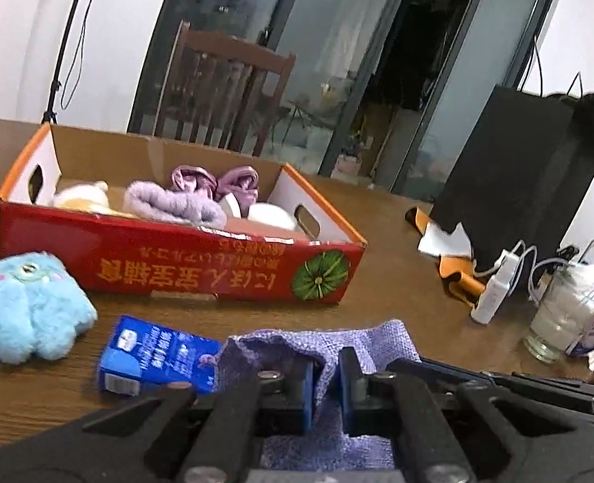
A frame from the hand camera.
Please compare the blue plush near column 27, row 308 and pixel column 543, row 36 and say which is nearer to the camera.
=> blue plush near column 27, row 308
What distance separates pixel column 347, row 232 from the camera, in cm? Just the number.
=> 41.5
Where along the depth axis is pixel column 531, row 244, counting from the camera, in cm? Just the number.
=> 61.4
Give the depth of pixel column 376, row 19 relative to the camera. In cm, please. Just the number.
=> 206.8
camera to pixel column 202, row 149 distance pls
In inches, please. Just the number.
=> 20.2
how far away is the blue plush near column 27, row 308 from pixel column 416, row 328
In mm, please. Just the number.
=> 369
